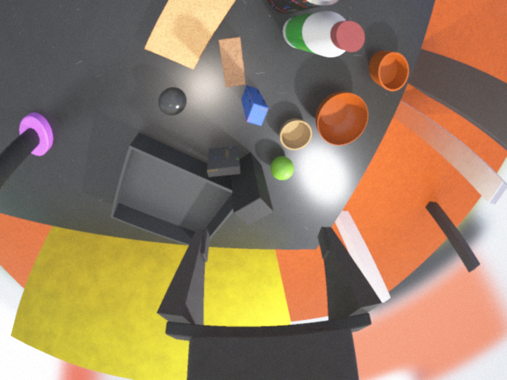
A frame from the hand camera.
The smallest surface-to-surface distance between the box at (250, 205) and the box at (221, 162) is 13 mm.
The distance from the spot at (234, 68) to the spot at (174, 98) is 92 mm.
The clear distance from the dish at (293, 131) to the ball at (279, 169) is 19 mm.
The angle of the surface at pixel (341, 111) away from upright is 90 degrees.
